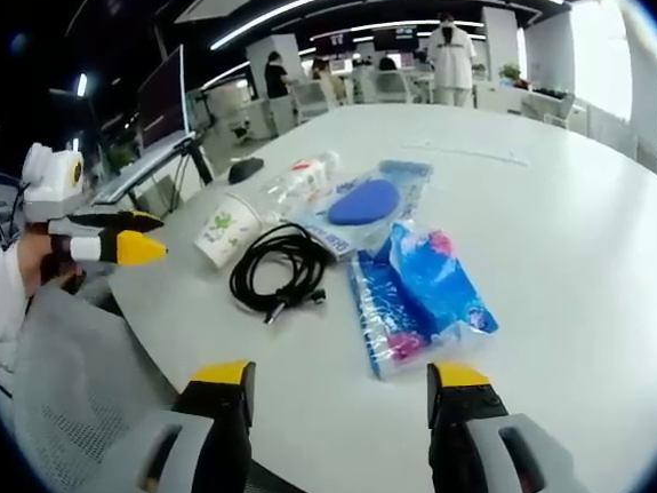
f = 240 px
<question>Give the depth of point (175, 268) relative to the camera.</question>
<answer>About 32.4 centimetres from the camera.</answer>
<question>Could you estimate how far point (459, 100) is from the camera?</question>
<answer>The depth is 204.7 centimetres.</answer>
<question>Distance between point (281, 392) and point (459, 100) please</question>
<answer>~297.8 centimetres</answer>
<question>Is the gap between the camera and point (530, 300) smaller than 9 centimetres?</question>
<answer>Nope.</answer>
